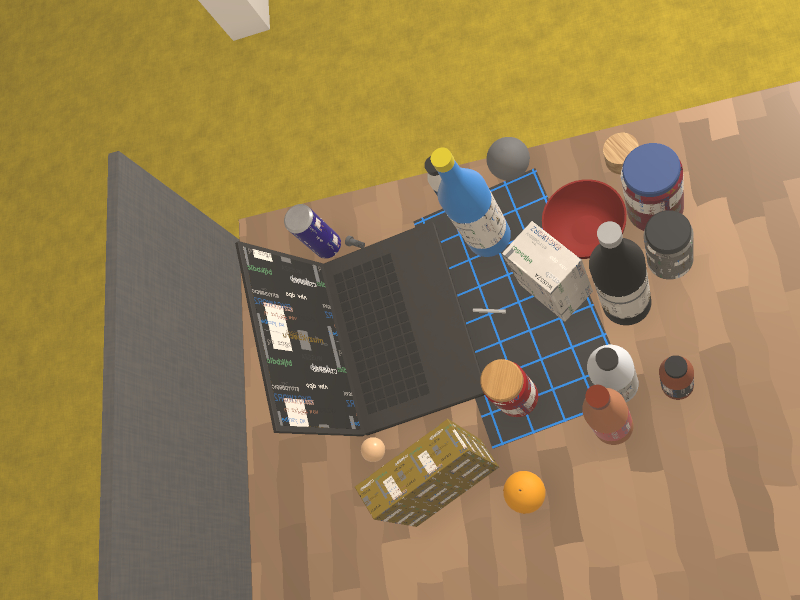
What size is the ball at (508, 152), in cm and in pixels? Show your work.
Real span ≈ 6.9 cm
Edge pixels: (508, 137), (508, 179)
Apparent span = 179 - 137 = 42 px
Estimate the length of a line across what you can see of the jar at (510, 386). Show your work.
Real span ≈ 6.4 cm
Edge pixels: (492, 402), (526, 374)
Apparent span = √((526 - 492)² + (402 - 374)²) = 44 px
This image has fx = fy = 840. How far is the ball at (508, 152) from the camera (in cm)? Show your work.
Depth = focal length · real span / apparent span = 840 · 6.9 / 42 = 138.0 cm
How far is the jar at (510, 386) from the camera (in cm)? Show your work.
Depth = focal length · real span / apparent span = 840 · 6.4 / 44 = 122.2 cm
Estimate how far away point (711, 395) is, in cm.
124.7
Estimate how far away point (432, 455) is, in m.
1.149
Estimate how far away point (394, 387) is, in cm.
139.7
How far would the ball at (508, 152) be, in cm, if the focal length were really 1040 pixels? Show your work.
Depth = focal length · real span / apparent span = 1040 · 6.9 / 42 = 170.9 cm
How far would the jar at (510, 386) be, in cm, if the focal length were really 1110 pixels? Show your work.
Depth = focal length · real span / apparent span = 1110 · 6.4 / 44 = 161.5 cm
